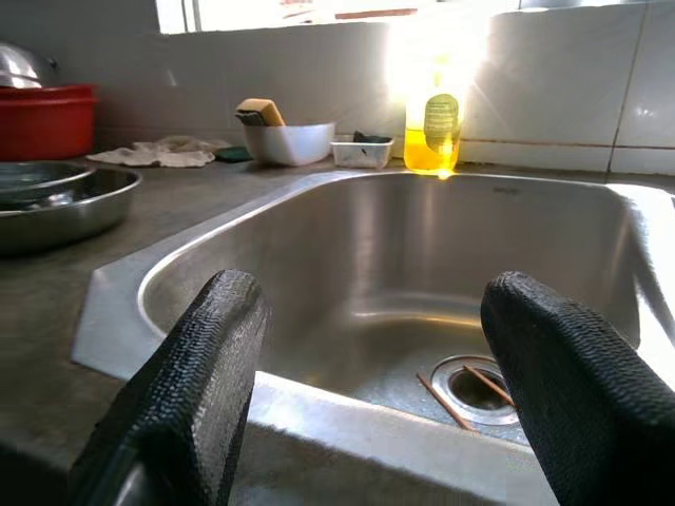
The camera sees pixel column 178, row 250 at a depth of 29.5 cm.
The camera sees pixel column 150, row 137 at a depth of 80.4 cm.
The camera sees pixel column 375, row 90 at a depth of 61.1 cm.
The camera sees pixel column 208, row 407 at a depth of 6.2 cm.
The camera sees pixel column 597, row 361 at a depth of 6.5 cm.
